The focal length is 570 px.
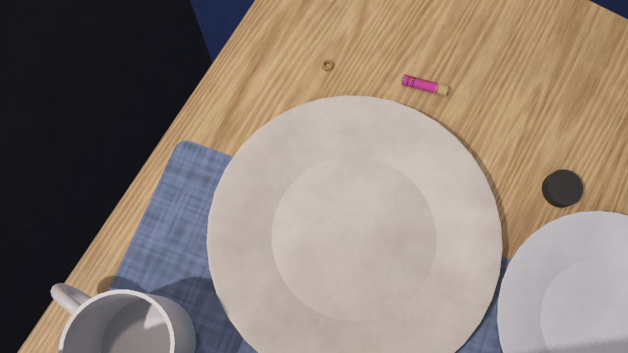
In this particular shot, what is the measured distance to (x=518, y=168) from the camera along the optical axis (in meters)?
0.532

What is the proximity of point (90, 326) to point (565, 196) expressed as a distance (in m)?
0.421

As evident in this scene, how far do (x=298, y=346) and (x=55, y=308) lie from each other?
0.692 feet

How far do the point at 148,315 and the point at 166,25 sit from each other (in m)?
0.759

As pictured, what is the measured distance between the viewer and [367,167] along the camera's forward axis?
0.525 metres

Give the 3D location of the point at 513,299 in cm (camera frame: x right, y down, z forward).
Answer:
(17.3, 10.6, 48.7)

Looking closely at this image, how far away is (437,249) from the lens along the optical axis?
19.92 inches

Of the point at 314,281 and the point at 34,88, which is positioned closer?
the point at 314,281

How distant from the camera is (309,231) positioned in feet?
1.671

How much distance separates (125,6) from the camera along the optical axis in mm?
950

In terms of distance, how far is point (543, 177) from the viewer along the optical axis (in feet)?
1.737

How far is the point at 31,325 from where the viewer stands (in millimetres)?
1236

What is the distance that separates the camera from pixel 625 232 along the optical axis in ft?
1.650

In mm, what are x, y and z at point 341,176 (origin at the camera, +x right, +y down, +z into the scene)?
(26, 0, 522)

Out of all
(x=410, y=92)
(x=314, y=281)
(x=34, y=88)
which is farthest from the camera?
(x=34, y=88)

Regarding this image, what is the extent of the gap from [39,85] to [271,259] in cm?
55.0
